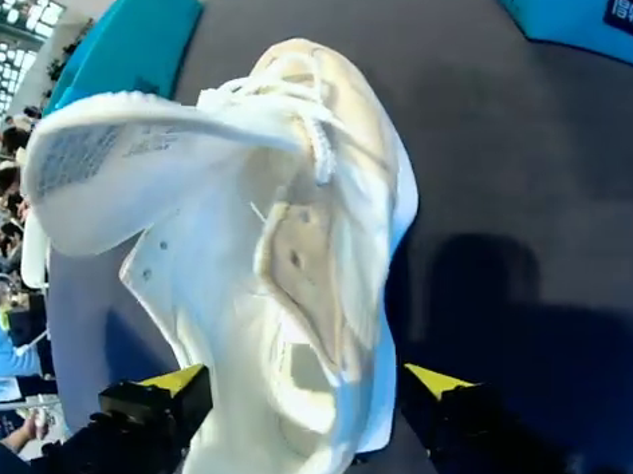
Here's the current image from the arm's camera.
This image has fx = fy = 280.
Tell me the distance from the viewpoint to the spot at pixel x=314, y=467.
81 mm
Tell me the distance from the viewpoint to the spot at pixel x=445, y=355.
146 mm
Tell me the distance from the viewpoint to the spot at pixel x=479, y=334.
141 mm
Tell me the distance from the viewpoint to the spot at pixel x=111, y=272.
310 mm
Tell me the distance from the viewpoint to the spot at pixel x=341, y=162.
121 mm
Tell me the distance from the viewpoint to the spot at pixel x=152, y=277.
102 mm
Find the real distance, not the image one, between the spot at pixel x=111, y=272 and the spot at pixel x=445, y=355.
394 mm
Find the distance between the spot at pixel x=109, y=236 and the camera.
79 mm
